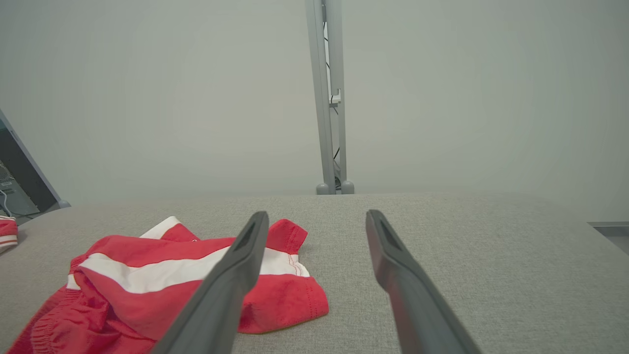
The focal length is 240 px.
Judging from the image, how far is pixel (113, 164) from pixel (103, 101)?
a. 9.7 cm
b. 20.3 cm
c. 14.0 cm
b. 20.3 cm
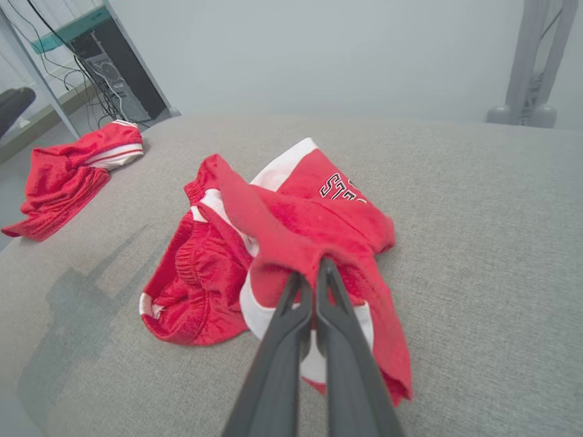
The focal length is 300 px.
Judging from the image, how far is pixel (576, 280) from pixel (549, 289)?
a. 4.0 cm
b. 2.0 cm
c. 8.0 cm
b. 2.0 cm
